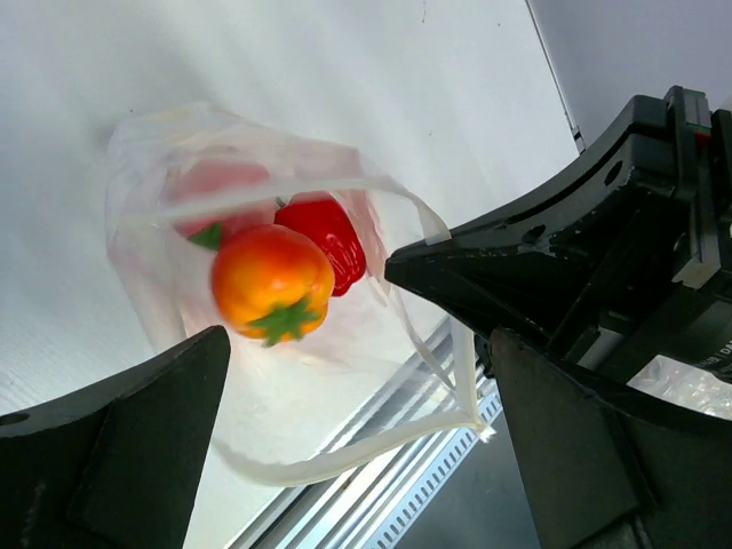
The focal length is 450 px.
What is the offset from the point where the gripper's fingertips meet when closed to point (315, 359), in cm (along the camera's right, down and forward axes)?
(-5.1, 6.2, 29.6)

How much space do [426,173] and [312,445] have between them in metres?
0.318

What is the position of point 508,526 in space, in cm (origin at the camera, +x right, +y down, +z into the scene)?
(20.3, 35.8, 63.8)

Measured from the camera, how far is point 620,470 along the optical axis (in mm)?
74

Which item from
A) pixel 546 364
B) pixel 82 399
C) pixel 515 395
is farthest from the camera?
pixel 515 395

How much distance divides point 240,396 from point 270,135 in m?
0.239

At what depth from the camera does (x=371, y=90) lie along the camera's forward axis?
1.504 feet

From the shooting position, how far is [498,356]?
144mm

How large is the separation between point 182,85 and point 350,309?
254 mm

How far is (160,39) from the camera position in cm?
35.1

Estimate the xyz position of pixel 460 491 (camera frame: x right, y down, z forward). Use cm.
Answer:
(12.0, 27.5, 57.2)

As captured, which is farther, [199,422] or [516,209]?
[516,209]

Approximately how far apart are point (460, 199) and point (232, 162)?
0.278 meters

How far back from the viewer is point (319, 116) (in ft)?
1.409

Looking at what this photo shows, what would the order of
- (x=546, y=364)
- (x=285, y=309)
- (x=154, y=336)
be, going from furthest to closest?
(x=154, y=336) → (x=285, y=309) → (x=546, y=364)

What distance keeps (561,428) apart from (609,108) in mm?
715

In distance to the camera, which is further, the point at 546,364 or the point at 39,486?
the point at 546,364

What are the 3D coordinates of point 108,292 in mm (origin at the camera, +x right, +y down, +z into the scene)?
(-202, 11, 344)

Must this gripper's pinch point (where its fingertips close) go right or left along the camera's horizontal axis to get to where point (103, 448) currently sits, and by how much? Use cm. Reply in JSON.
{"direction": "left", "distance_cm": 4.5}

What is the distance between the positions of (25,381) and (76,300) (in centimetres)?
6.6

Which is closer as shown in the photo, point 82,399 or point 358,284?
point 82,399

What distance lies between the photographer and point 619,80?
0.631 meters

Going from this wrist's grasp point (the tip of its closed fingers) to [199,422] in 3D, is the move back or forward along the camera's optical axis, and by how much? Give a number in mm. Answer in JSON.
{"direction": "back", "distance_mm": 28}

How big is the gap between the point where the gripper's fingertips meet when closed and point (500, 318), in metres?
0.072

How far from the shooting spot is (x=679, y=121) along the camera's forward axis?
0.434ft

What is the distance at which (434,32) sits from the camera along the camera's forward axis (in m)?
0.497

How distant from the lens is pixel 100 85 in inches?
13.04
